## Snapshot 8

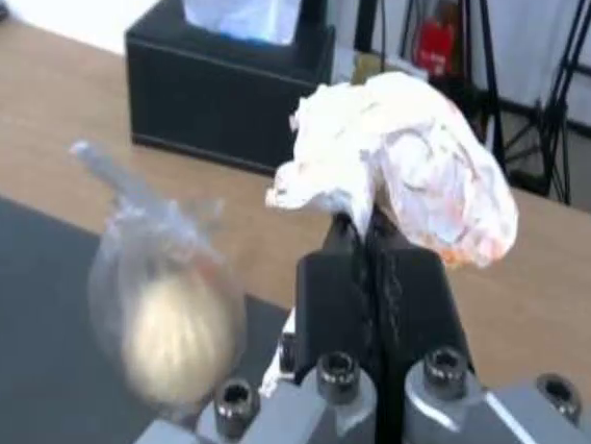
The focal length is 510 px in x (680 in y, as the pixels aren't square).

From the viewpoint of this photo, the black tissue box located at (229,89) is 508 millimetres away.
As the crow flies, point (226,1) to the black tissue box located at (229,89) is 69 millimetres.
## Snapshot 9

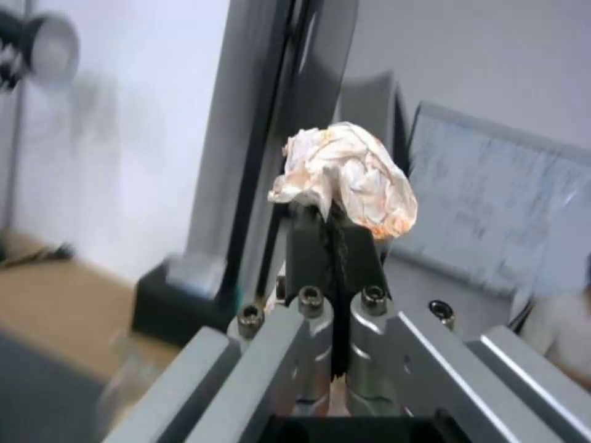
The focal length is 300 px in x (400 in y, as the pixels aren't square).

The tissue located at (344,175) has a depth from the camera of 134 millimetres.
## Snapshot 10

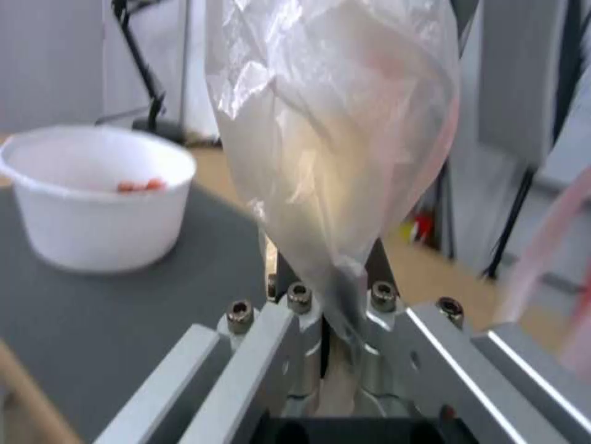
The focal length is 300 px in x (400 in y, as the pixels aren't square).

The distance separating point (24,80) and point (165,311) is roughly 956 millimetres.
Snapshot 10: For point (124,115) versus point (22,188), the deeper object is point (124,115).
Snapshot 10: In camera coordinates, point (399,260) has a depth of 675 millimetres.
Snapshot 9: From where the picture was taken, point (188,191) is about 767 millimetres away.
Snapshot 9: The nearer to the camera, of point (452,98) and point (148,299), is point (148,299).
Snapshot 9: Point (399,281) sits 2870 millimetres from the camera.
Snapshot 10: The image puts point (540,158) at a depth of 1283 millimetres.
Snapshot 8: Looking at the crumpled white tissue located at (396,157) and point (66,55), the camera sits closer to the crumpled white tissue located at (396,157).
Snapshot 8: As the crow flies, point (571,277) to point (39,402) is 474 millimetres.
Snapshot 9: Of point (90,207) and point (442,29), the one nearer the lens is point (90,207).
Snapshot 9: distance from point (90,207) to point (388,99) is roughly 1280 millimetres
